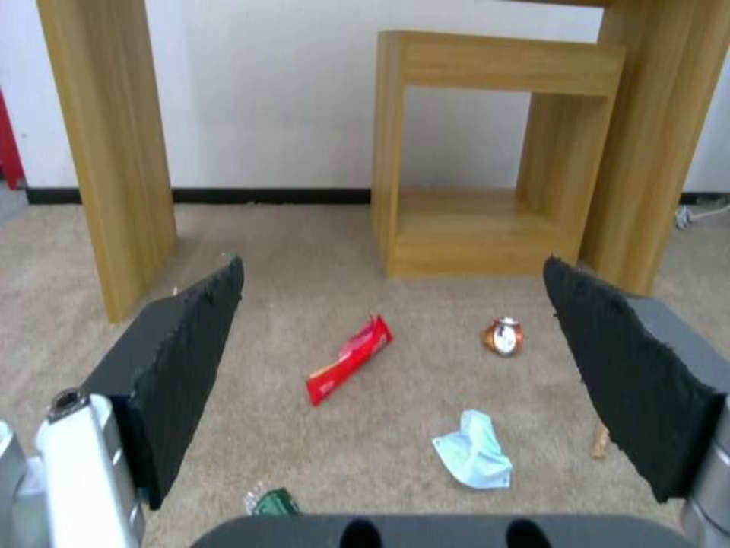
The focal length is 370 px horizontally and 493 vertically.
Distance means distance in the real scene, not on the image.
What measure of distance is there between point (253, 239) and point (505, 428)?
864 mm

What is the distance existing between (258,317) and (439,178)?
89.8cm

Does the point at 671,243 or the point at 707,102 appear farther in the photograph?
the point at 671,243

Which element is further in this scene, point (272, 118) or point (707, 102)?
point (272, 118)

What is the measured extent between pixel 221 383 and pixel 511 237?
2.759ft

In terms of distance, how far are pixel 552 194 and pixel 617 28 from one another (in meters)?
0.381

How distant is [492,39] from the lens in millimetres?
883

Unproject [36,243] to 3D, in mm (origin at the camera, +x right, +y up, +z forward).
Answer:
(-1000, 66, 1090)

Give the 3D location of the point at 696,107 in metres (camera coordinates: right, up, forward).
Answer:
(0.753, 0.282, 0.815)

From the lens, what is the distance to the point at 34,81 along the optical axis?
119.9 cm

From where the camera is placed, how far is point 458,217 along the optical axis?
3.830ft

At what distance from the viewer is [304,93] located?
1.321 meters

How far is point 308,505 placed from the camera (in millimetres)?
531

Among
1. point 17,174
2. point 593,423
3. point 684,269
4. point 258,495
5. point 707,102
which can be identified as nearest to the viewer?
point 258,495

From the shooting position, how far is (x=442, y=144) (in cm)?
143.0

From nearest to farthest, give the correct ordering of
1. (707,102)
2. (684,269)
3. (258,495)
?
(258,495)
(707,102)
(684,269)

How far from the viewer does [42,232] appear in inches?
44.98

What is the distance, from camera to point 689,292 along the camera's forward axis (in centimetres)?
104.6

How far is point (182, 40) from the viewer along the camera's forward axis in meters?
1.229

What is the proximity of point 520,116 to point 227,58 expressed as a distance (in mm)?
1113

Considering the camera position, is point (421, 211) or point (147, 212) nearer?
point (147, 212)

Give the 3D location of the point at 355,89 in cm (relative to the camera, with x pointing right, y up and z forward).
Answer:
(-3.8, 50.9, 133.6)

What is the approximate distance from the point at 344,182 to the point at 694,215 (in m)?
1.465
